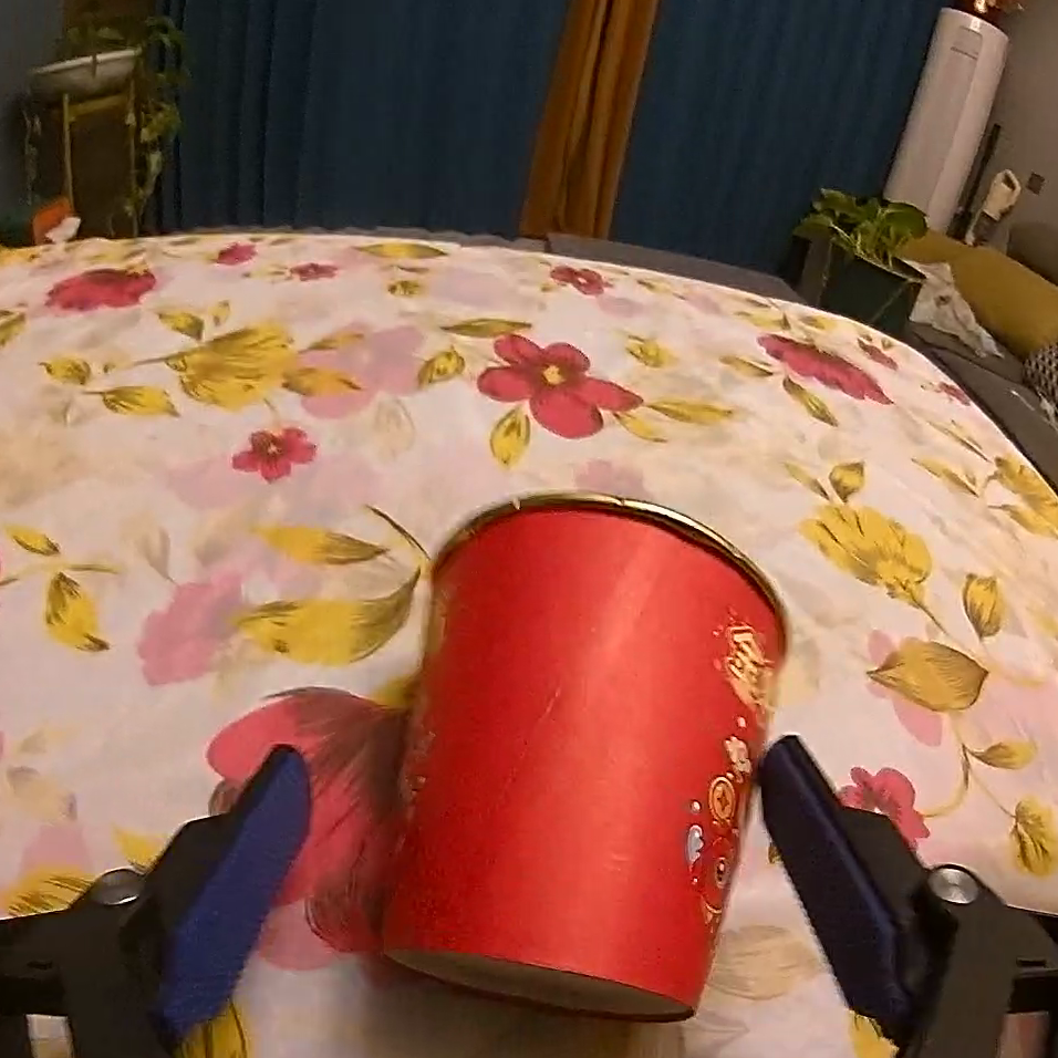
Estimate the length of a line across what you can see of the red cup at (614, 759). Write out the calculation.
Actual size ≈ 5.9 cm
Endpoints: (411, 713), (752, 791)
Size in pixels = sqrt((752 - 411)^2 + (791 - 713)^2) = 350 px
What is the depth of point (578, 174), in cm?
247.2
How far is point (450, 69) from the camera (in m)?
2.100
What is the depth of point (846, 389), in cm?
34.7
